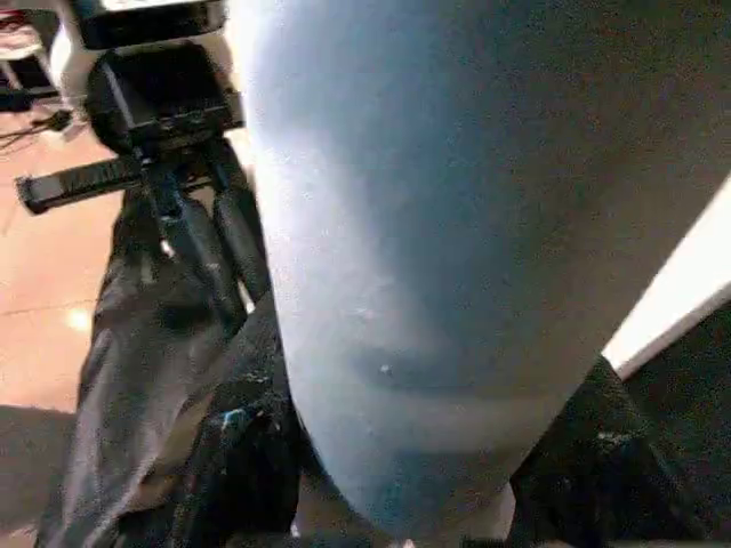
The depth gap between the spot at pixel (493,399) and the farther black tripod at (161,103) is 0.14 meters.
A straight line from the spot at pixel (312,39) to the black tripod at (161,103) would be 0.19 meters long.
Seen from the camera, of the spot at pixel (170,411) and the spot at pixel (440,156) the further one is the spot at pixel (170,411).
